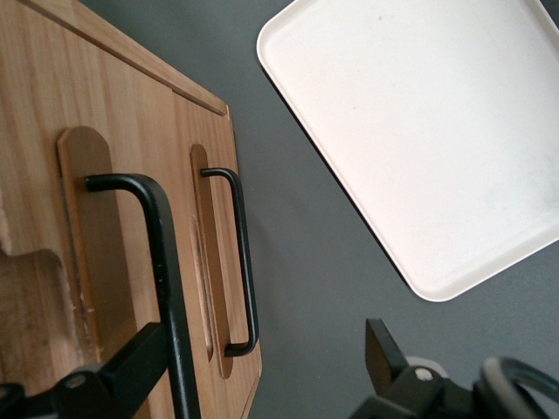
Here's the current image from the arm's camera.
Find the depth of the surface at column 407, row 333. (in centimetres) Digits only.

41.3

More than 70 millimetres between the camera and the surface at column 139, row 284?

yes

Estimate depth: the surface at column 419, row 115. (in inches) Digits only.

14.8

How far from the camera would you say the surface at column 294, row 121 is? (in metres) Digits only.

0.397

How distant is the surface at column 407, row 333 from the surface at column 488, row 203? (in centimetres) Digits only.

18.1

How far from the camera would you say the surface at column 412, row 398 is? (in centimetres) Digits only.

8.6

